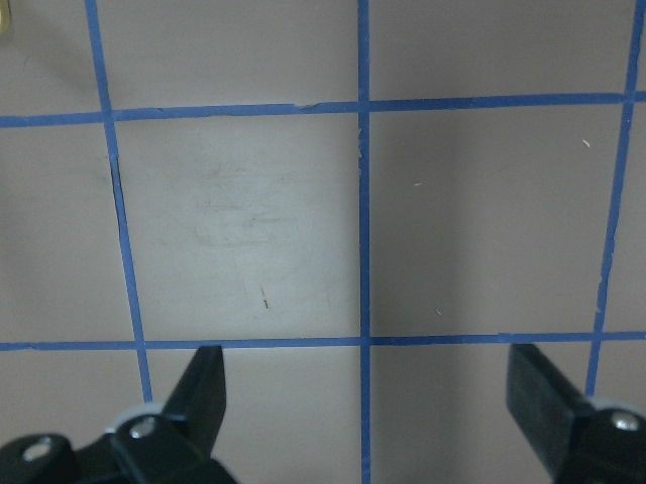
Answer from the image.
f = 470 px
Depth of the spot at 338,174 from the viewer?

0.449 meters

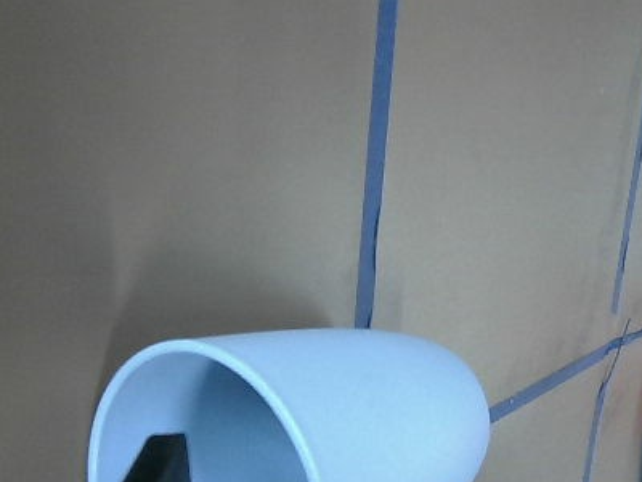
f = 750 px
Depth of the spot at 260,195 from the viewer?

0.226 meters

